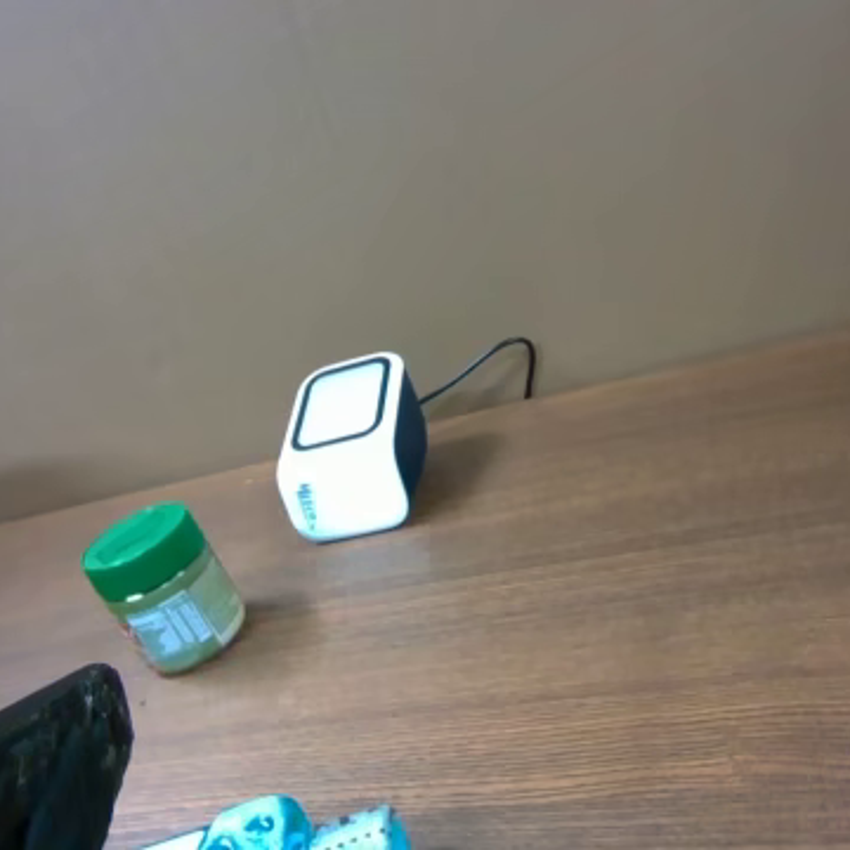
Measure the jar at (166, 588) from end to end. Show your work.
Actual size: about 9.8 cm
Opposite edges: (121, 519), (211, 655)
Size in pixels = sqrt((211 - 121)^2 + (655 - 519)^2) = 163 px
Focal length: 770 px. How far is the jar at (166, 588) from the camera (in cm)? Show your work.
Distance = focal length * actual size / size in pixels = 770 * 9.8 / 163 = 46.3 cm
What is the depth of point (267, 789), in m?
0.352
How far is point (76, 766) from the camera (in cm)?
8.3
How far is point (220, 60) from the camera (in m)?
0.561
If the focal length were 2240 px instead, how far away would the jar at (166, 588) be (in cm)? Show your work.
Distance = focal length * actual size / size in pixels = 2240 * 9.8 / 163 = 134.7 cm
